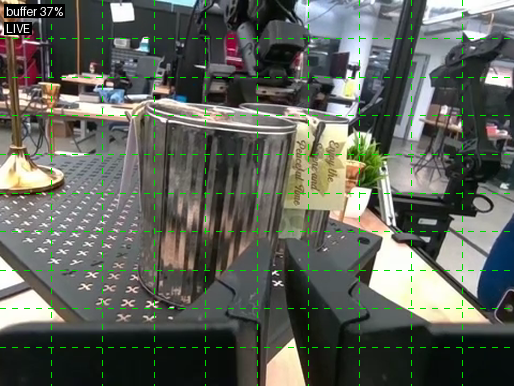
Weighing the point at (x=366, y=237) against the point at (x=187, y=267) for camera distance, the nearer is the point at (x=187, y=267).
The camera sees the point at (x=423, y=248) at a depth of 63.4 cm.
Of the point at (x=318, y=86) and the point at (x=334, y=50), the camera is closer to the point at (x=318, y=86).
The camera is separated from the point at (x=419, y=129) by 406.1 cm.
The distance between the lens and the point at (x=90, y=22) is 362.0 cm.
